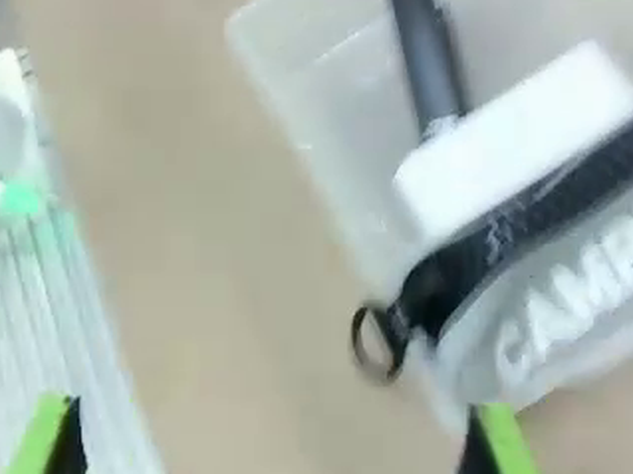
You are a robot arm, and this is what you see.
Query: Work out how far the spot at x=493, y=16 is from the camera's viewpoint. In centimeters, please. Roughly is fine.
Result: 45
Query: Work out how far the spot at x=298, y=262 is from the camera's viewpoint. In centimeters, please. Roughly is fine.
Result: 46
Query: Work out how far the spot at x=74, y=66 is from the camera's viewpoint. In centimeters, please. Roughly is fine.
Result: 58
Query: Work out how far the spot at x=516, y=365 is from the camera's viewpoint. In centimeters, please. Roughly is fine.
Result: 34
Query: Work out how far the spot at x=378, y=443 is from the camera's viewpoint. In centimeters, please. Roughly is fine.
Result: 40
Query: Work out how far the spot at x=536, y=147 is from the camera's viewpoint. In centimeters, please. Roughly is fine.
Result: 34
